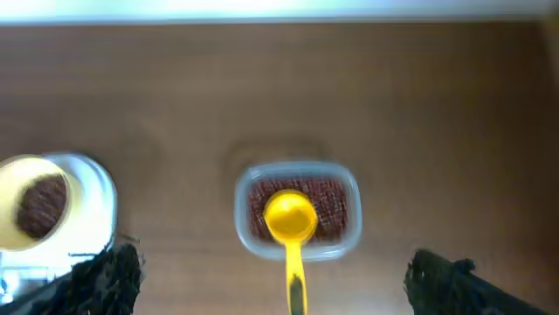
Question: How far from the tips of my gripper is the yellow scoop, in inches? Write numbers in words.
Answer: eleven inches

Question: After a 6 inches push forward along its pointing axis, is the end effector still shy of the bowl at pixel (319, 250)?
Answer: yes

Question: The bowl at pixel (319, 250) left of the gripper?
Answer: no

